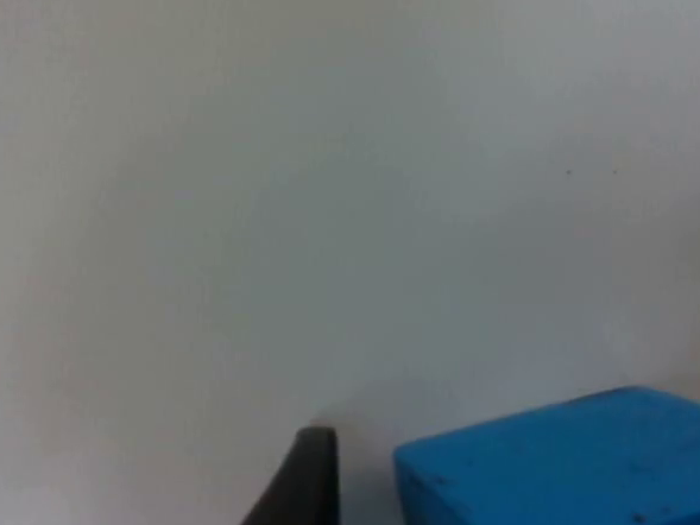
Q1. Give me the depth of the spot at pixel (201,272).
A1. About 12.0 cm from the camera.

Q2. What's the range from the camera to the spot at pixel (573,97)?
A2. I'd say 13.5 cm.

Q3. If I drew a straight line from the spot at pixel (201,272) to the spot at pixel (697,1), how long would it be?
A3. approx 10.6 cm

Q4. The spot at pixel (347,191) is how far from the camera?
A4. Depth: 12.6 cm.

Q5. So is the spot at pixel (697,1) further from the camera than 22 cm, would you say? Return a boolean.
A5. False

